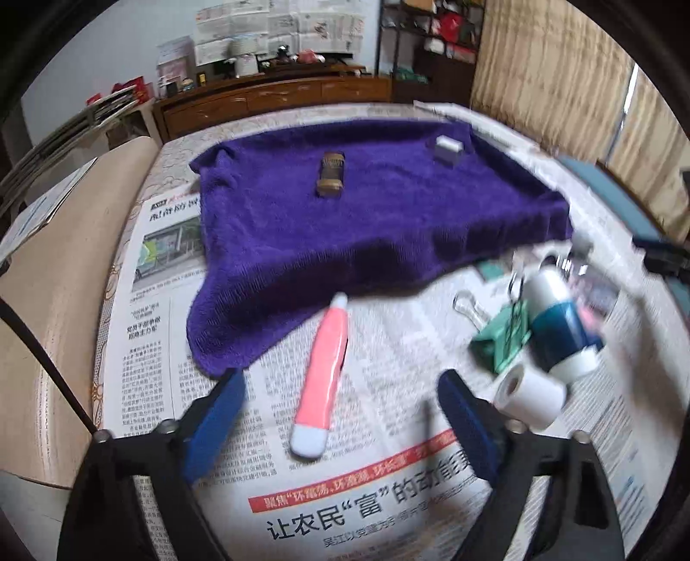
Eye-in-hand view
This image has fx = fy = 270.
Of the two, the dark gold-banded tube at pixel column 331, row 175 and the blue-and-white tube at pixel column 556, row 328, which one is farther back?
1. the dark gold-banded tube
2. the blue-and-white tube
1.
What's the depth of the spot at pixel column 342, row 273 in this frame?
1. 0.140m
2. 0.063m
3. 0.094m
1.
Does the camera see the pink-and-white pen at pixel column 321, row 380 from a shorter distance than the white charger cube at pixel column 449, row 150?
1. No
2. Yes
2.
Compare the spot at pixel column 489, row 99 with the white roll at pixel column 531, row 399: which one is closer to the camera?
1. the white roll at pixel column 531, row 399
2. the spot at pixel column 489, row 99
1.
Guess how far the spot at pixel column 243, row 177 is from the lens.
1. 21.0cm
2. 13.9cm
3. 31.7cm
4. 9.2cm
1.
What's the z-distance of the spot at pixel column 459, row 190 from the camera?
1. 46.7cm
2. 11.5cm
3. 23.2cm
3.
